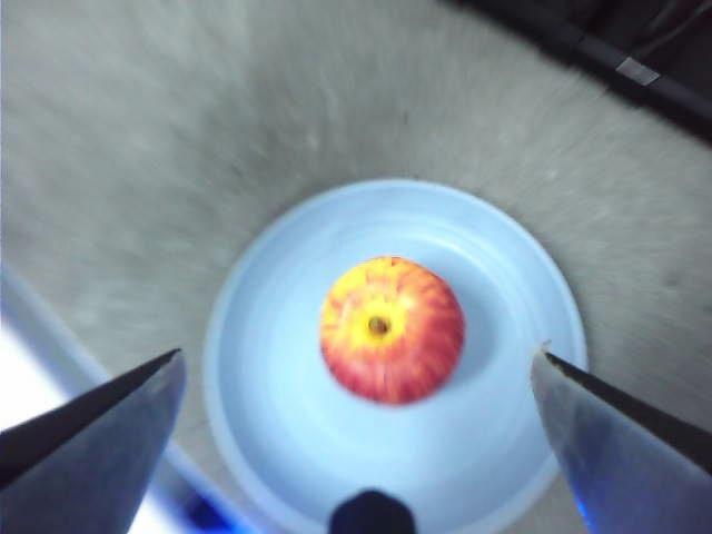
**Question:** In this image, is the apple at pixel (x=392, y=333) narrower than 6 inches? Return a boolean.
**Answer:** True

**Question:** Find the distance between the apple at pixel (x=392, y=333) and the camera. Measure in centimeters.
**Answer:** Estimated at 21.6 centimeters.

